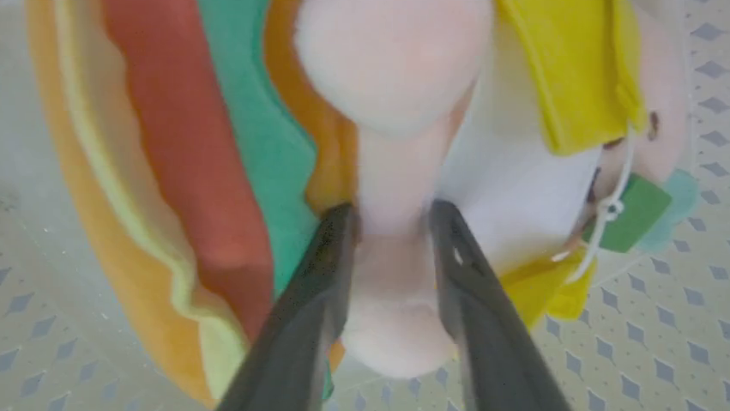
Which is at a greater distance from the camera, point (368,384) or point (9,125)? Reply in plain English.
Farther: point (368,384)
Is point (570,372) more in the foreground than point (368,381)? Write 1 for yes and 0 for no.
1
What's the distance to point (696,87) from the camera position in centimetres? Reply in plain English.
The camera is 12.7cm from point (696,87).
How far apart, point to point, are point (638,294) and point (696,87) in centimetres? Reply in plain English.
I'd say 8.0cm.
Find the distance between point (638,294) and the camera. Measure in centimetres. Reply in plain English.
15.6cm from the camera.
Work out how far point (620,335) is from the camera's viewpoint. Measure in centimetres. Reply in plain English.
That's 15.3cm.
